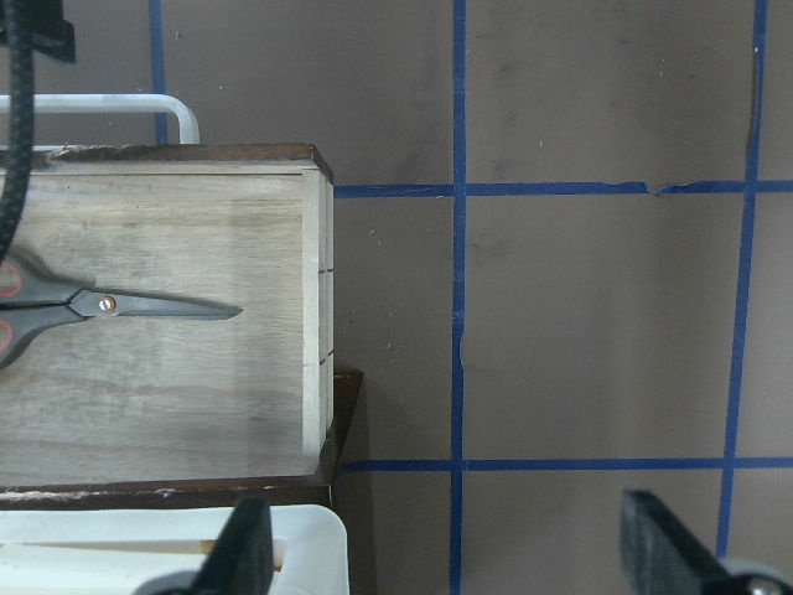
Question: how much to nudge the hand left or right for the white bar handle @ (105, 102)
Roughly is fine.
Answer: 0.18 meters to the left

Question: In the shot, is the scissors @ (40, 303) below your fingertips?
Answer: no

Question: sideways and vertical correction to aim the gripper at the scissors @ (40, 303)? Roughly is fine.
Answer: 0.24 meters to the left / 0.03 meters up

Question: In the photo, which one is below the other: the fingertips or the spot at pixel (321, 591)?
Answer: the spot at pixel (321, 591)

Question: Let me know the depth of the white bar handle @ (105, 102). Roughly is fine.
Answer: ~0.33 meters

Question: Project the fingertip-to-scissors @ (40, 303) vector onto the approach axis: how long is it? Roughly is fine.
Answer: ~0.20 meters

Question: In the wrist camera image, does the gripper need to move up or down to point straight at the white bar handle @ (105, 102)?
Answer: up

